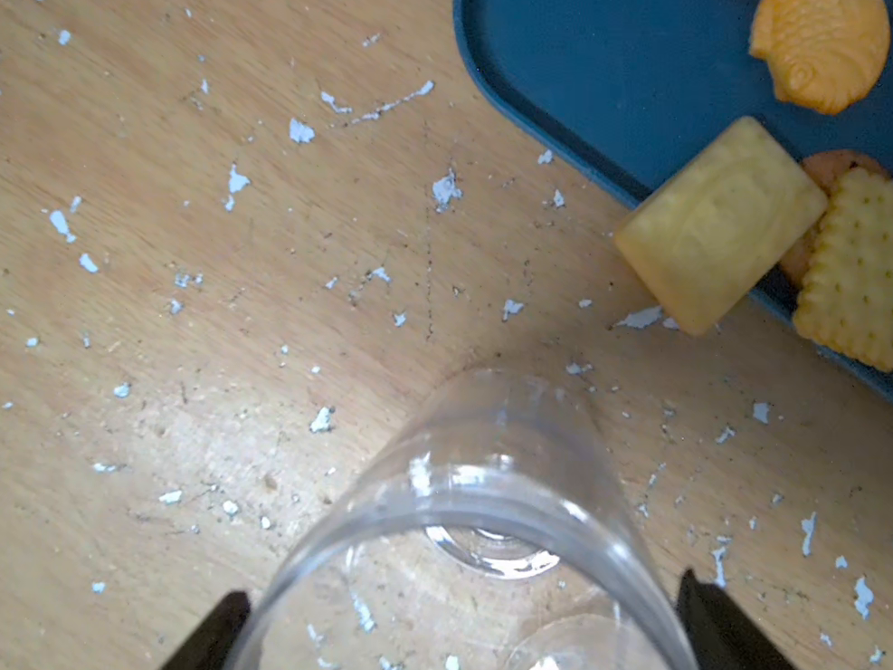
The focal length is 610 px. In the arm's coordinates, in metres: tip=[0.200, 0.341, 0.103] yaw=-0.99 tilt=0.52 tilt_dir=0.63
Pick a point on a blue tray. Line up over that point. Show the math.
Blue tray: pixel (603, 28)
Going straight down, the gripper lands at: (471, 466)
Gap right in the picture ~ 0.040 m
Gap up in the picture ~ 0.128 m
Picture right, in the arm's axes = (cos(yaw), sin(yaw)) = (cos(-0.99), sin(-0.99)) = (0.549, -0.836)
Picture up, in the arm's axes = (-sin(yaw), cos(yaw)) = (0.836, 0.549)
Move = gap right * picture right + gap up * picture up = 0.040 * (0.549, -0.836) + 0.128 * (0.836, 0.549) = (0.129, 0.037) m
Target = tip + move = (0.200, 0.341) + (0.129, 0.037) = (0.329, 0.378) m
Length of the move = sqrt(0.129**2 + 0.037**2) = 0.134 m
Lined up to begin with (within 0.02 m)? 0.134 >= 0.02, so no
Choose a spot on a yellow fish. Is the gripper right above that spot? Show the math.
Yellow fish: pixel (820, 33)
Going straight down, the gripper lands at: (471, 466)
Gap right in the picture ~ 0.099 m
Gap up in the picture ~ 0.120 m
Picture right, in the arm's axes = (cos(yaw), sin(yaw)) = (cos(-0.99), sin(-0.99)) = (0.549, -0.836)
Picture up, in the arm's axes = (-sin(yaw), cos(yaw)) = (0.836, 0.549)
Move = gap right * picture right + gap up * picture up = 0.099 * (0.549, -0.836) + 0.120 * (0.836, 0.549) = (0.155, -0.017) m
Target = tip + move = (0.200, 0.341) + (0.155, -0.017) = (0.355, 0.324) m
Length of the move = sqrt(0.155**2 + (-0.017)**2) = 0.156 m
Lined up (within 0.02 m)? 0.156 >= 0.02, so no
